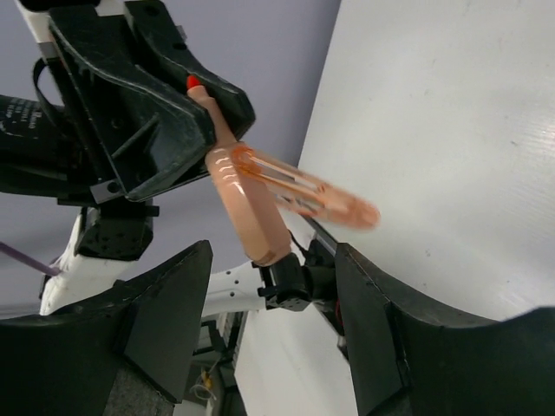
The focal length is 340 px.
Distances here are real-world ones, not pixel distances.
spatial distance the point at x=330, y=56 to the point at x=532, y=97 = 16.2 inches
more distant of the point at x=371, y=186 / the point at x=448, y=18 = the point at x=371, y=186
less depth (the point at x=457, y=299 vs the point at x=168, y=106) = the point at x=168, y=106
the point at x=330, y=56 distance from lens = 26.2 inches
